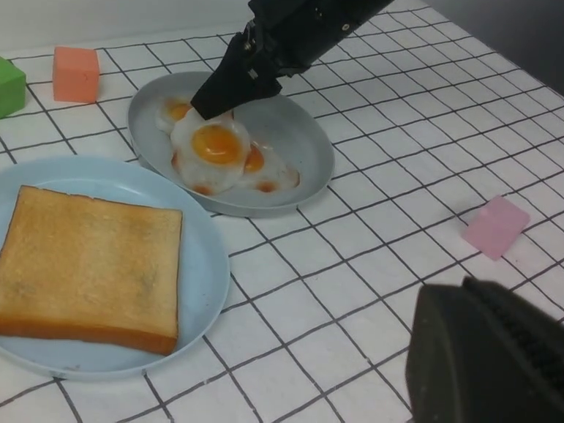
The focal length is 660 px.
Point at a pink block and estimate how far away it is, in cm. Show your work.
Position in the image: (497, 227)
Edges: (478, 249), (513, 203)
Span in pixels = sqrt((513 - 478)**2 + (249 - 203)**2) = 58 px
Actual span ~ 5.1 cm
Distance = focal length * actual span / span in pixels = 660 * 5.1 / 58 = 58.0 cm
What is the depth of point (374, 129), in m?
0.698
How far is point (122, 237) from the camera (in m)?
0.445
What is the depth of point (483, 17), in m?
1.074
